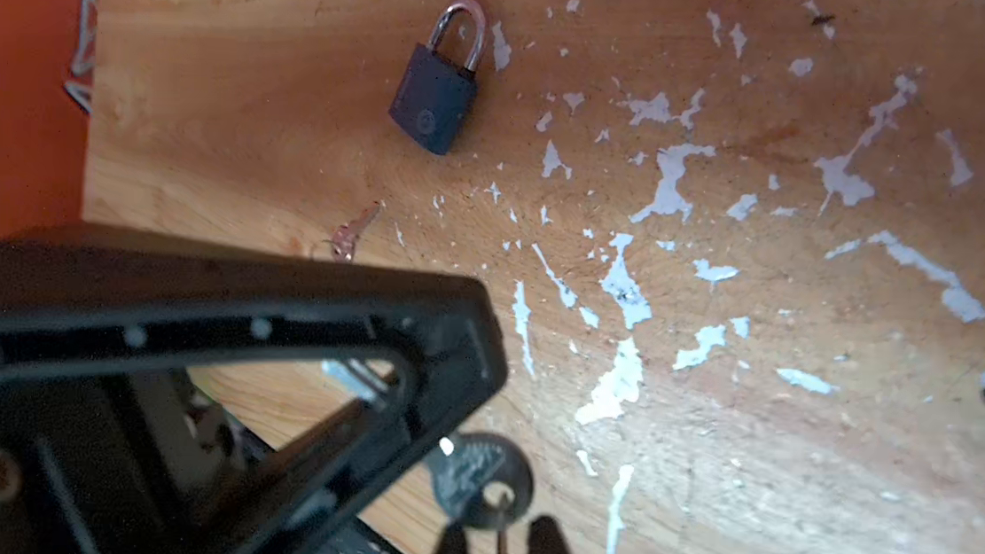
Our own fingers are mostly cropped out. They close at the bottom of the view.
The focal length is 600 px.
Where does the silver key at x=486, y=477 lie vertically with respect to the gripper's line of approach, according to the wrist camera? 1.3 centimetres up
